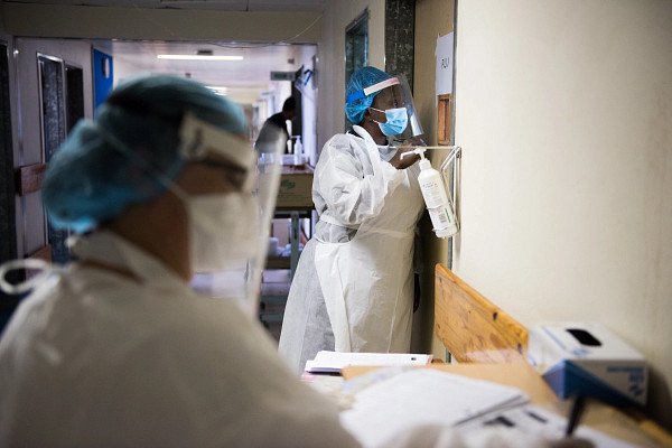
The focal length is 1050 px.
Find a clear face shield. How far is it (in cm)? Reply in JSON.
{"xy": [236, 223], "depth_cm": 147.0}
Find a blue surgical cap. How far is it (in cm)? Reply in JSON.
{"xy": [129, 149], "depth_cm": 136.8}
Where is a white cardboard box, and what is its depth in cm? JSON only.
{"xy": [588, 362], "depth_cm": 155.0}
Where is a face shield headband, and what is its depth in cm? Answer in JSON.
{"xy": [372, 90], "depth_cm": 280.7}
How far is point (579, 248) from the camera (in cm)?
173.5
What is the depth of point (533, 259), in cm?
192.5
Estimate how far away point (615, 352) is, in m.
1.561
